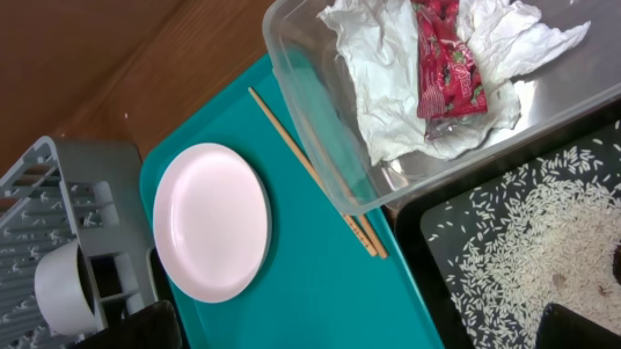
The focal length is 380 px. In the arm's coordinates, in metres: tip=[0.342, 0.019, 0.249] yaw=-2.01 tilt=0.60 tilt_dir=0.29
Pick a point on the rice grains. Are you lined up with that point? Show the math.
Rice grains: at (545, 256)
Spot straight below the gripper: (478, 228)
Offset right in the image ≈ 0.052 m
Offset up in the image ≈ -0.020 m
Image right, in the arm's axes = (cos(yaw), sin(yaw)) = (cos(-2.01), sin(-2.01)) = (-0.425, -0.905)
Image up, in the arm's axes = (-sin(yaw), cos(yaw)) = (0.905, -0.425)
Move = offset right × image right + offset up × image up = 0.052 × (-0.425, -0.905) + (-0.020) × (0.905, -0.425) = (-0.040, -0.039) m
Goal = tip + move = (0.342, 0.019) + (-0.040, -0.039) = (0.302, -0.020) m
Length of the move = √((-0.040)² + (-0.039)²) = 0.056 m
Lined up (within 0.02 m)? 0.056 ≥ 0.02, so no
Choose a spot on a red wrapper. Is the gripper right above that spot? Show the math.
Red wrapper: at (445, 58)
Spot straight below the gripper: (478, 228)
Offset right in the image ≈ -0.021 m
Offset up in the image ≈ 0.136 m
Image right, in the arm's axes = (cos(yaw), sin(yaw)) = (cos(-2.01), sin(-2.01)) = (-0.425, -0.905)
Image up, in the arm's axes = (-sin(yaw), cos(yaw)) = (0.905, -0.425)
Move = offset right × image right + offset up × image up = -0.021 × (-0.425, -0.905) + 0.136 × (0.905, -0.425) = (0.132, -0.039) m
Goal = tip + move = (0.342, 0.019) + (0.132, -0.039) = (0.474, -0.020) m
Length of the move = √(0.132² + (-0.039)²) = 0.138 m
Lined up (within 0.02 m)? 0.138 ≥ 0.02, so no
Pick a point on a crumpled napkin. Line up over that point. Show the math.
Crumpled napkin: at (371, 72)
Spot straight below the gripper: (478, 228)
Offset right in the image ≈ -0.096 m
Offset up in the image ≈ 0.143 m
Image right, in the arm's axes = (cos(yaw), sin(yaw)) = (cos(-2.01), sin(-2.01)) = (-0.425, -0.905)
Image up, in the arm's axes = (-sin(yaw), cos(yaw)) = (0.905, -0.425)
Move = offset right × image right + offset up × image up = -0.096 × (-0.425, -0.905) + 0.143 × (0.905, -0.425) = (0.170, 0.026) m
Goal = tip + move = (0.342, 0.019) + (0.170, 0.026) = (0.512, 0.045) m
Length of the move = √(0.170² + 0.026²) = 0.172 m
Lined up to begin with (within 0.02 m)? 0.172 ≥ 0.02, so no
